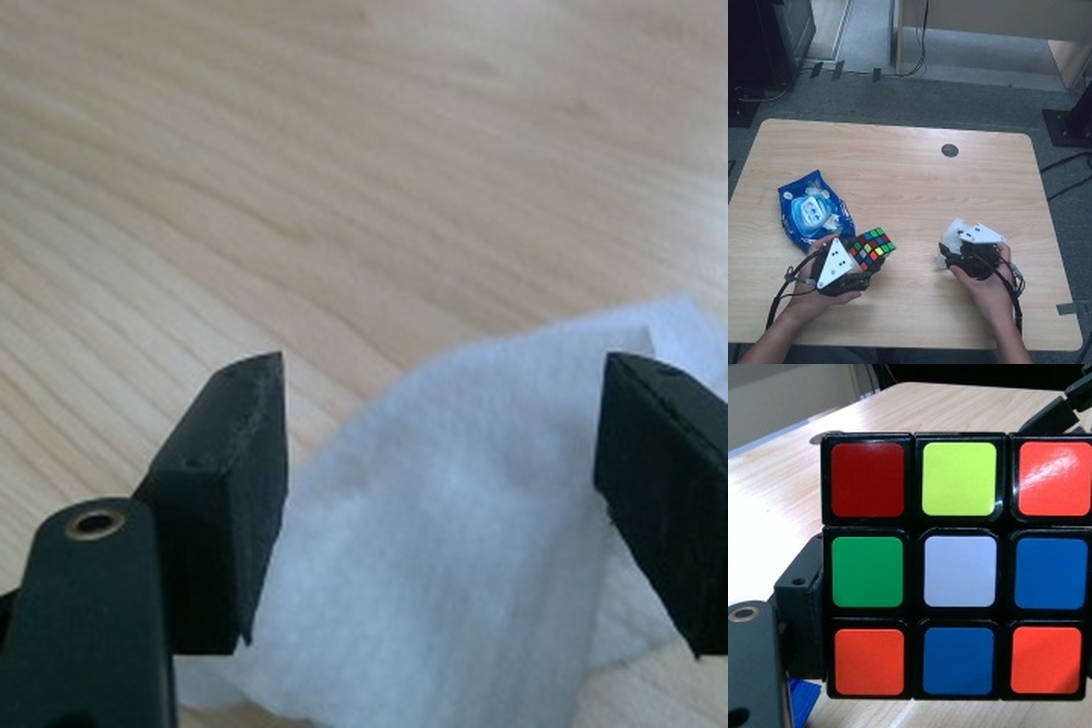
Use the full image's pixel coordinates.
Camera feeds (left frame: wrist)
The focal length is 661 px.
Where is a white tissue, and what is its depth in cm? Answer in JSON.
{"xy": [462, 532], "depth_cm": 11.2}
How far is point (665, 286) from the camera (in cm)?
16.7
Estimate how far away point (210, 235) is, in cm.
17.1
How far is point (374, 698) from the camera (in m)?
0.095
